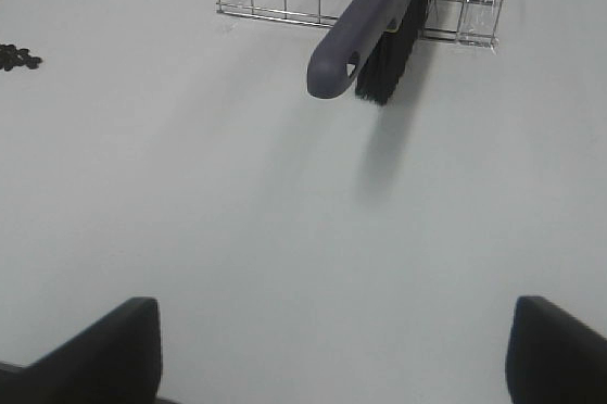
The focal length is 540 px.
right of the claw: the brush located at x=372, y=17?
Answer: Yes
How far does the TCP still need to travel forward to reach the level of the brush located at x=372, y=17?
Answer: 270 mm
